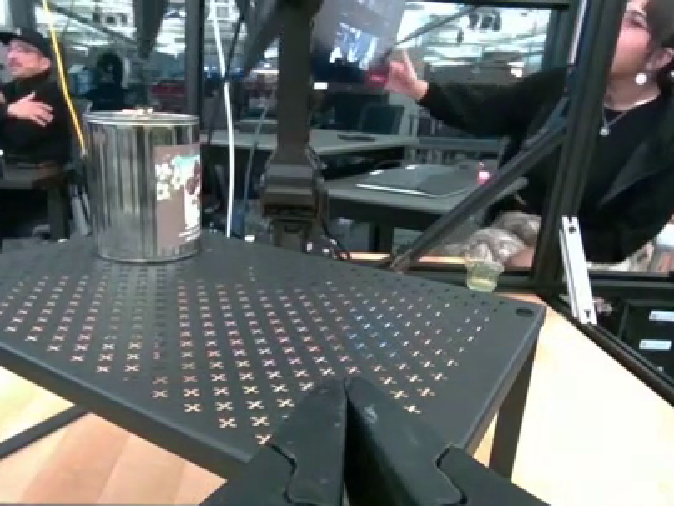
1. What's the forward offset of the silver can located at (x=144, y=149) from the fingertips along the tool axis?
Roughly 25.2 cm ahead of the tips.
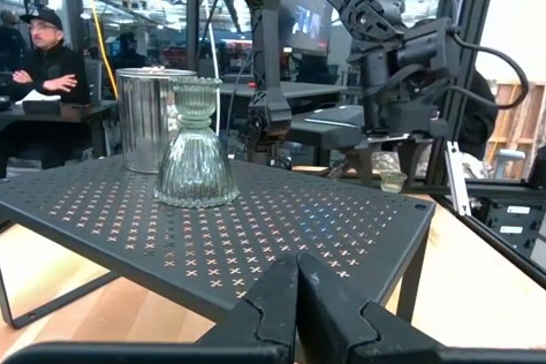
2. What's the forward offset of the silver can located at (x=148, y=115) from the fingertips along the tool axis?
Roughly 25.2 cm ahead of the tips.
